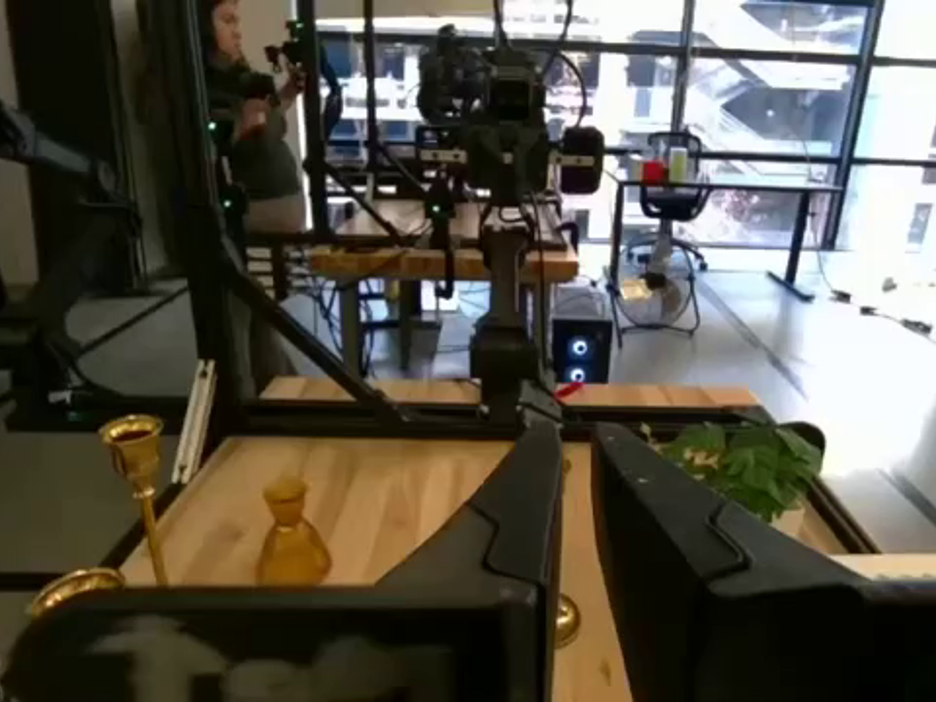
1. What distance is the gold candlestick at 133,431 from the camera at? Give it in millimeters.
360 millimeters
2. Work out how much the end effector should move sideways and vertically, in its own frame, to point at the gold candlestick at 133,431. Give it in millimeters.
237 millimeters to the left, then 117 millimeters down
